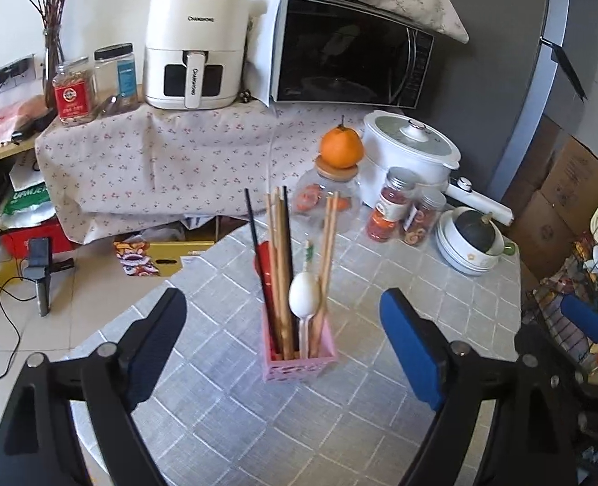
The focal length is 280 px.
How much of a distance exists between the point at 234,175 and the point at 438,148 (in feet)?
1.616

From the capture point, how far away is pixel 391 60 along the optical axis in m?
0.572

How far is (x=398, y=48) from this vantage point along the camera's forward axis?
1.797ft

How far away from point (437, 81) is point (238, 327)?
95.6 centimetres

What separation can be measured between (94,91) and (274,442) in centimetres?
71.4

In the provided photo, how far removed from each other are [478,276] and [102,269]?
98.1 cm

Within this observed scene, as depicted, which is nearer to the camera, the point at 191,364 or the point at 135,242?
the point at 191,364

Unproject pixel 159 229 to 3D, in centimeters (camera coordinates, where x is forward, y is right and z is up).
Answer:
(62.4, -34.3, 2.8)

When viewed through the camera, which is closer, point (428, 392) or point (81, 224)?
point (428, 392)

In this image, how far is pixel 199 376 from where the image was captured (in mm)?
318

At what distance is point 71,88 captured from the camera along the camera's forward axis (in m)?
0.359

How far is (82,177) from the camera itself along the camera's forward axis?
49.1 centimetres

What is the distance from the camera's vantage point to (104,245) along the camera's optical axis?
2.367 feet

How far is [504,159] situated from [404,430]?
0.756 metres

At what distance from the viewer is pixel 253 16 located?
0.489m

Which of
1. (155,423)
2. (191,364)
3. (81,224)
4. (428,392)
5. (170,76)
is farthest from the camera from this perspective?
(81,224)

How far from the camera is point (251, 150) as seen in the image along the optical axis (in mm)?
656

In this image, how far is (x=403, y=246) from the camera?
0.554m

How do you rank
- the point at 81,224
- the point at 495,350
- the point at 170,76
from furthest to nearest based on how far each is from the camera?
the point at 81,224 > the point at 170,76 > the point at 495,350

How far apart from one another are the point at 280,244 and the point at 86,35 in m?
0.821

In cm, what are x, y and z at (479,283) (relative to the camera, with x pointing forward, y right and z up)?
(50.8, 39.2, -9.5)

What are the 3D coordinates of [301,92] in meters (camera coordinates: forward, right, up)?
(0.551, 0.010, 0.331)

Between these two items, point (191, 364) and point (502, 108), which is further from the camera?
point (502, 108)
